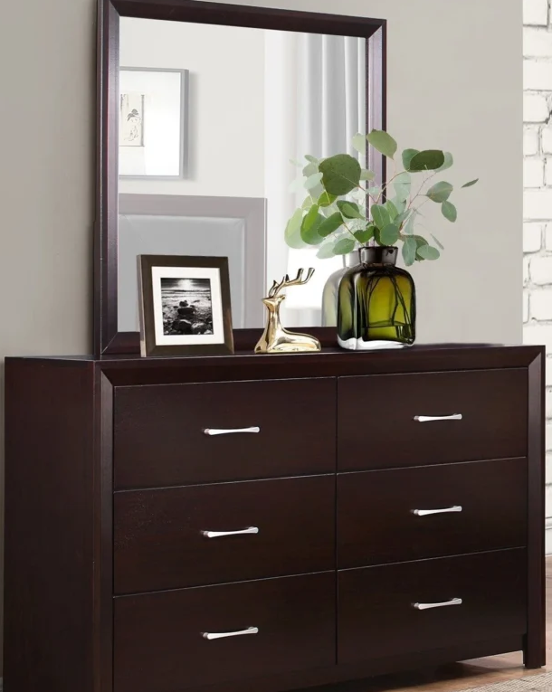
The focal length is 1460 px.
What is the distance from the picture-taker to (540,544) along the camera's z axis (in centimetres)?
335

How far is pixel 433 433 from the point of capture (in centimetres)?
317

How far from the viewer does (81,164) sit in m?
3.12

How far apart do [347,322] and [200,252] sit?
1.20 feet

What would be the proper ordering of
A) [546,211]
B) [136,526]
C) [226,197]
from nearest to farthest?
1. [136,526]
2. [226,197]
3. [546,211]

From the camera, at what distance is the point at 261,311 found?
3333mm

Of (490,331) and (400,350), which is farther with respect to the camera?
(490,331)

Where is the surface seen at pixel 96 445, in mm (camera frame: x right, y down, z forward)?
(-334, 185, 2717)

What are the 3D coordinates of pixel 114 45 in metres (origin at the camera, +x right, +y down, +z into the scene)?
(-0.35, -0.64, 3.12)

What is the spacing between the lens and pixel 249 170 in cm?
332

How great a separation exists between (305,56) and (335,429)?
3.07ft

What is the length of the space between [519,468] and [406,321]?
420 millimetres

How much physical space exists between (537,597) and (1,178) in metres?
1.52

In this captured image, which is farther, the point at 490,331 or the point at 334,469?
the point at 490,331

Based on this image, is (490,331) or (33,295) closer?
(33,295)

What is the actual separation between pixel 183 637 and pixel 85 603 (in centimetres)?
21

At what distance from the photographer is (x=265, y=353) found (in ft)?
10.2

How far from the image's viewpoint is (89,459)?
2.74m

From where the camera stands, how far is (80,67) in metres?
3.12

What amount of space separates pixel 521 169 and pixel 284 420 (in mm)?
1229

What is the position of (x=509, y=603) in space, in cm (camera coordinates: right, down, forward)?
(53, 58, 330)

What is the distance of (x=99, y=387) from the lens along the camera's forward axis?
107 inches

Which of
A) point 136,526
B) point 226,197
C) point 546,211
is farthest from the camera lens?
point 546,211
